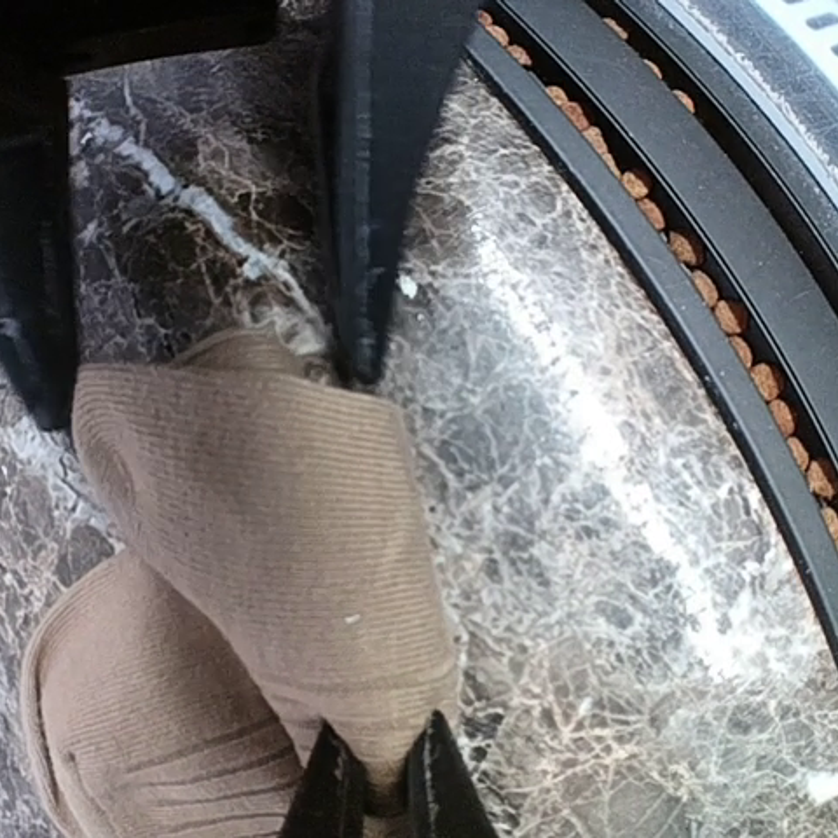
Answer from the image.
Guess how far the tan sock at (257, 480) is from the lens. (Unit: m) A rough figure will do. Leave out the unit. 0.08
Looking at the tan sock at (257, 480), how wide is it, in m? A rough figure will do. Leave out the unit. 0.04
